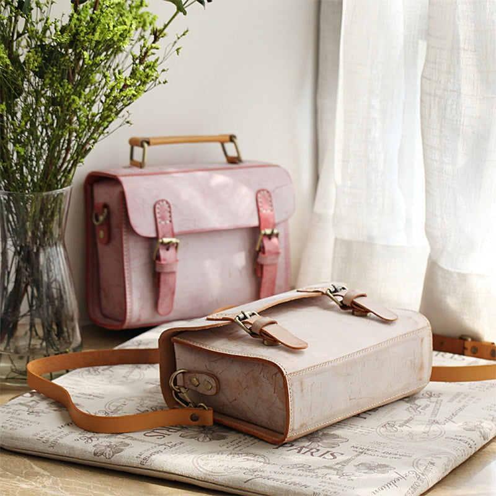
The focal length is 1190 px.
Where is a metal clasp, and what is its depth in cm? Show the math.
Location: (183, 392)
Endpoints: (171, 375), (194, 407)
Apparent size = √((194 − 171)² + (407 − 375)²) = 39 px
Actual size ≈ 3.5 cm
Depth = focal length × actual size / apparent size = 1190 × 3.5 / 39 = 106.8 cm
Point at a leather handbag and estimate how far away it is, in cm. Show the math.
Location: (185, 235)
Endpoints: (86, 266), (292, 201)
Apparent size = √((292 − 86)² + (266 − 201)²) = 216 px
Actual size ≈ 24.4 cm
Depth = focal length × actual size / apparent size = 1190 × 24.4 / 216 = 134.4 cm
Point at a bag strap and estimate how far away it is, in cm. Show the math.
Location: (108, 420)
Endpoints: (28, 366), (211, 424)
Apparent size = √((211 − 28)² + (424 − 366)²) = 192 px
Actual size ≈ 17.5 cm
Depth = focal length × actual size / apparent size = 1190 × 17.5 / 192 = 108.5 cm
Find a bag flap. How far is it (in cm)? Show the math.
Location: (202, 195)
Endpoints: (87, 182), (293, 193)
Apparent size = √((293 − 87)² + (193 − 182)²) = 206 px
Actual size ≈ 23.4 cm
Depth = focal length × actual size / apparent size = 1190 × 23.4 / 206 = 135.2 cm
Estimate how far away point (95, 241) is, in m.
1.351
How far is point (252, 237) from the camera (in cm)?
140.2
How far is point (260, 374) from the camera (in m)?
0.998
